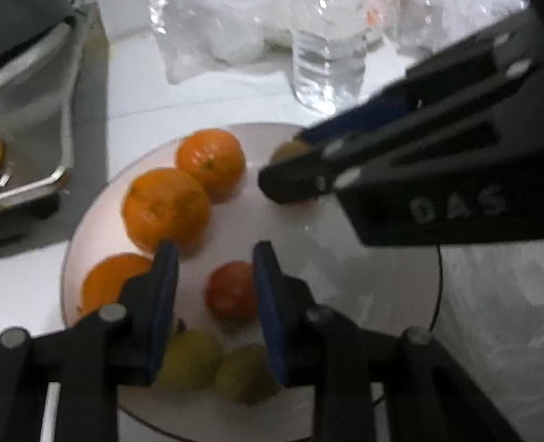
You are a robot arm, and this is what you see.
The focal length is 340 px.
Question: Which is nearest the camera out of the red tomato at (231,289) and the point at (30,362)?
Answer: The point at (30,362).

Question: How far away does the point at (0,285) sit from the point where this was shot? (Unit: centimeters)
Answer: 16.0 centimeters.

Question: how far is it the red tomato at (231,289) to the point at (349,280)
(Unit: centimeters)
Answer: 6.2 centimeters.

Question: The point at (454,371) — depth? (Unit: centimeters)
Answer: 6.4 centimeters.

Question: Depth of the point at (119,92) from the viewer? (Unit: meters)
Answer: 0.311 meters.

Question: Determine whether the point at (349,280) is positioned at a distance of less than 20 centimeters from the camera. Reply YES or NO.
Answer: YES.

